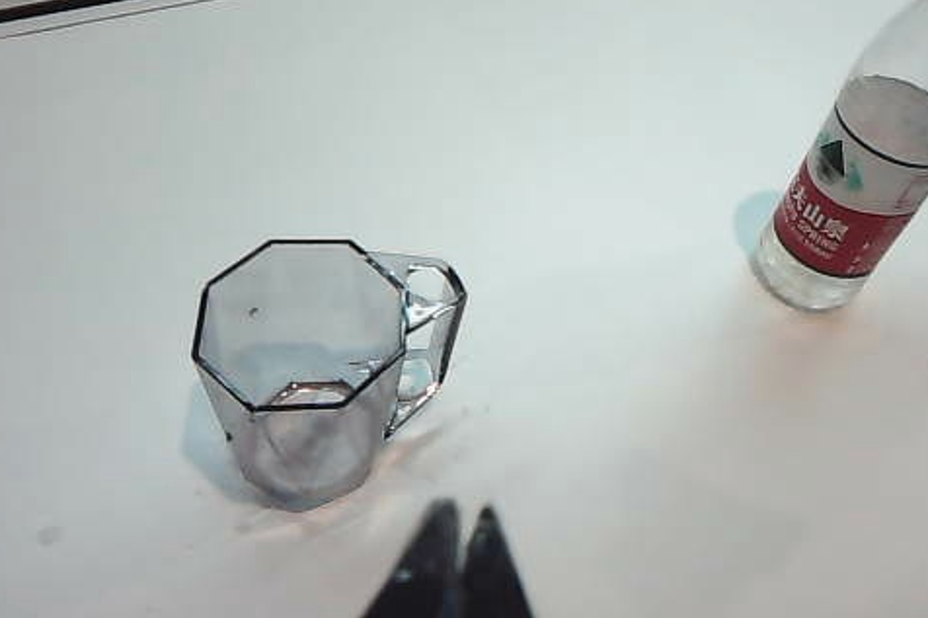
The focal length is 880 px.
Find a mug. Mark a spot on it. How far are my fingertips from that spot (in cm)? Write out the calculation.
Where the fingertips would meet: at (466, 540), depth ≈ 9.5 cm
Mug: at (312, 367), depth ≈ 42.4 cm
Forward = object depth − fingertip depth = 42.4 − 9.5 = 32.9 cm
Right of the fingertips ≈ -10.5 cm
Down from the fingertips ≈ 4.9 cm
Distance = √(forward² + right² + down²) = √(32.9² + (-10.5)² + 4.9²) = 34.9 cm
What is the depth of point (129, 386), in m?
0.421
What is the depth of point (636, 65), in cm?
64.3
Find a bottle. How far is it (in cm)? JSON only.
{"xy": [888, 153], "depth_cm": 42.1}
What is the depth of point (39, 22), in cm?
57.2
